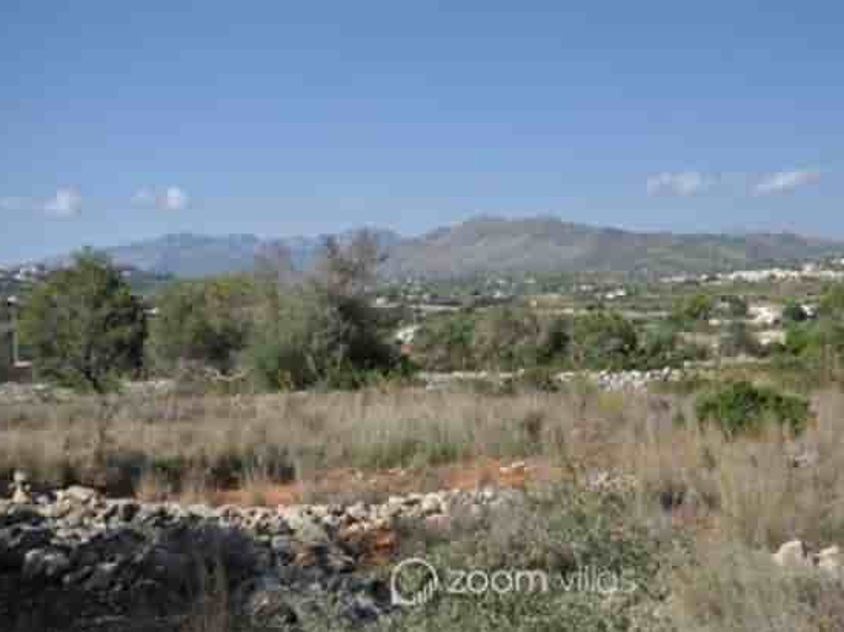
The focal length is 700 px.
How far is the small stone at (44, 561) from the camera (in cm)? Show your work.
Endpoints: (25, 553), (65, 568)
Actual size ≈ 27.7 cm
Size in pixels = √((65 − 25)² + (568 − 553)²) = 43 px
Depth = focal length × actual size ÷ size in pixels = 700 × 27.7 ÷ 43 = 450.9 cm
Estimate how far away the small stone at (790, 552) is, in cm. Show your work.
Endpoints: (771, 555), (807, 556)
Actual size ≈ 20.6 cm
Size in pixels = √((807 − 771)² + (556 − 555)²) = 36 px
Depth = focal length × actual size ÷ size in pixels = 700 × 20.6 ÷ 36 = 400.6 cm
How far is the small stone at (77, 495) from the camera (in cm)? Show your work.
Endpoints: (58, 492), (99, 495)
Actual size ≈ 35.3 cm
Size in pixels = √((99 − 58)² + (495 − 492)²) = 41 px
Depth = focal length × actual size ÷ size in pixels = 700 × 35.3 ÷ 41 = 602.7 cm
